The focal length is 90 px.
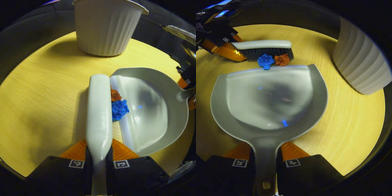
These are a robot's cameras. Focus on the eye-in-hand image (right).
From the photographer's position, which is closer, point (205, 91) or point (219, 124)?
point (219, 124)

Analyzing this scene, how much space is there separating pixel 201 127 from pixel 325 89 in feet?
0.979

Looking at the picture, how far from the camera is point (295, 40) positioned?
9.40 inches

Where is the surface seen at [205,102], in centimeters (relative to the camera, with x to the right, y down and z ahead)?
(-22.3, 1.1, 13.7)

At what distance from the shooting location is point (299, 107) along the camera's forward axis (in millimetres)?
159

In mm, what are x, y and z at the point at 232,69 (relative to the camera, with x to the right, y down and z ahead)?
(-155, -89, 175)

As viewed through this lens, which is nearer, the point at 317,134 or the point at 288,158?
the point at 288,158

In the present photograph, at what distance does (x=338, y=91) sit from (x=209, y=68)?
1.272 feet

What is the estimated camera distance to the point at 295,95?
0.167 m

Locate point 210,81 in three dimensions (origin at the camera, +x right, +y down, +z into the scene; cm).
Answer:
(-22.8, -5.7, 15.6)

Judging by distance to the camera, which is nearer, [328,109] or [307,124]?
[307,124]

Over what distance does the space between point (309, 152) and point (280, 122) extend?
96 millimetres

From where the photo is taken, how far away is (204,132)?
112mm

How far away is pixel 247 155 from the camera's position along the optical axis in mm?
70

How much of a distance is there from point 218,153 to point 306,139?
206mm

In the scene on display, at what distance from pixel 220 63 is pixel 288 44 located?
217 mm

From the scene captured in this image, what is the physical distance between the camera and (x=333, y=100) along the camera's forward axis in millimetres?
184

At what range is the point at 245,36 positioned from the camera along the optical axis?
23.4 cm

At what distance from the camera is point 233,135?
0.294 ft

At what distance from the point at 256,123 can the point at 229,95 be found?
0.089 metres

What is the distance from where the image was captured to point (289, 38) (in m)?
0.241
